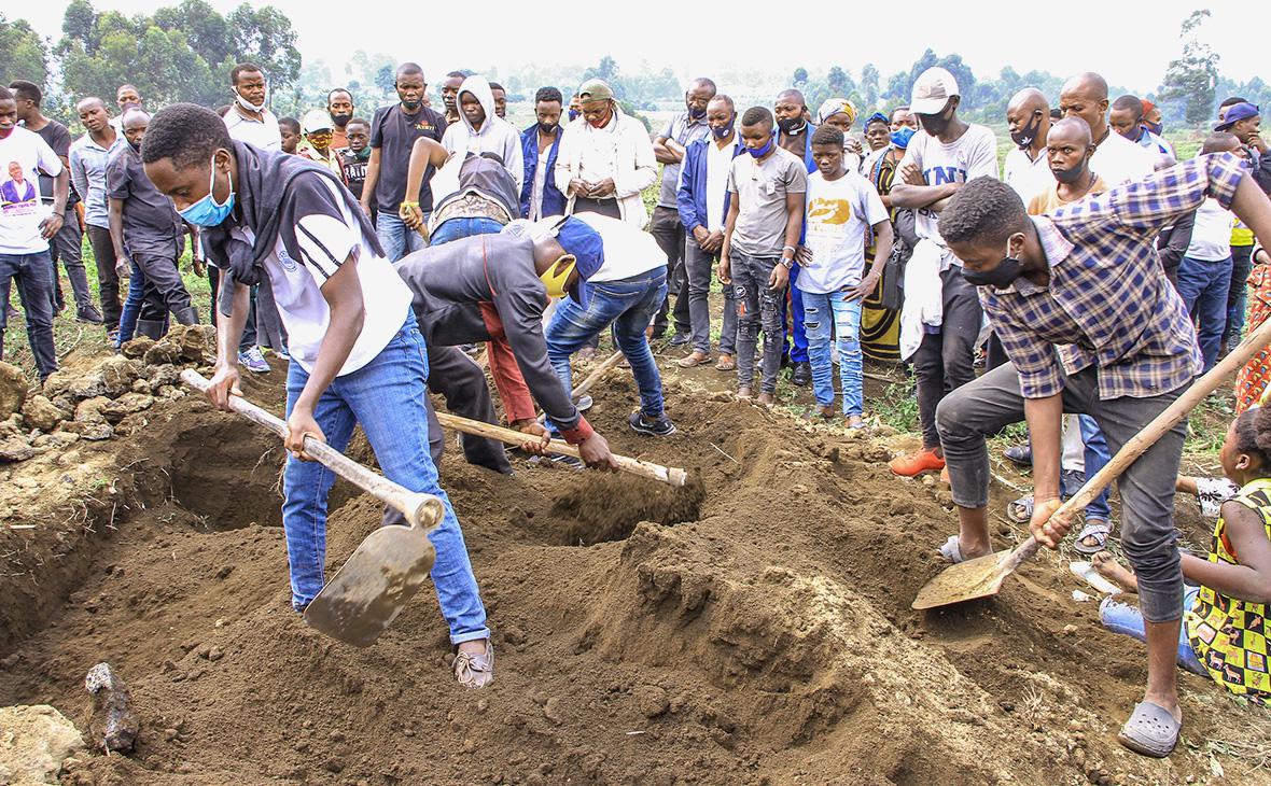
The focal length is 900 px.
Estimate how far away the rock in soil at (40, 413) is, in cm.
506.6
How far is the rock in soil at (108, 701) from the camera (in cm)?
278.7
